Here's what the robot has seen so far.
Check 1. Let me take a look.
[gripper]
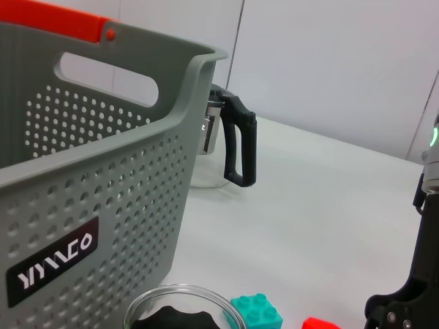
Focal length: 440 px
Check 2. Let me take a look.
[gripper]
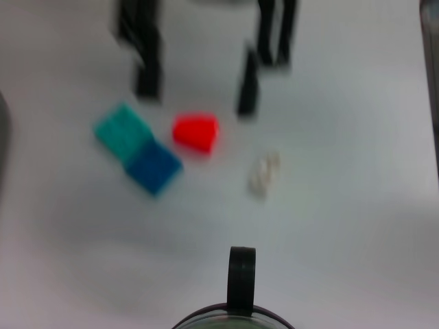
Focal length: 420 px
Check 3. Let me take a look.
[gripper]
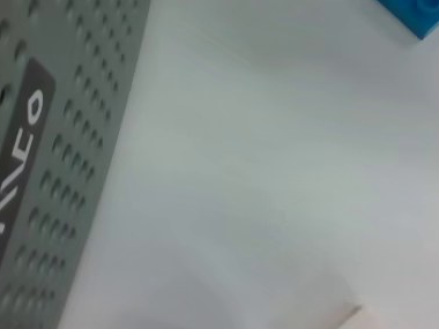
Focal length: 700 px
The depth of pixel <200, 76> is 274 mm.
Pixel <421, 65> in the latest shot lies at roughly 273 mm from the camera.
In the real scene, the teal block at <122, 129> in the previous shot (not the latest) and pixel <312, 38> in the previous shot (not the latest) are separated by 195 mm, point to point.
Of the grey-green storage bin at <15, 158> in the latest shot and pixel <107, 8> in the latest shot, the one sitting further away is pixel <107, 8> in the latest shot.
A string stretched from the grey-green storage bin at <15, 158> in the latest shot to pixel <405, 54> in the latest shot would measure 169 mm.
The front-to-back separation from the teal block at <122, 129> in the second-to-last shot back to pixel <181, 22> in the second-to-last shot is 59 mm.
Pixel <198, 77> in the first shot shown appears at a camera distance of 278 mm.
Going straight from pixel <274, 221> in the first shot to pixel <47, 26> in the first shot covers 317 mm.
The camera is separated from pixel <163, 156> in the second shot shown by 315 mm.
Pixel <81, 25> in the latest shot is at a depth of 186 mm.
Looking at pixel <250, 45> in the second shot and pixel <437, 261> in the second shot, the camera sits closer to pixel <437, 261> in the second shot.
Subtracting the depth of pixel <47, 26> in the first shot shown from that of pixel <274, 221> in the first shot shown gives 118 mm.
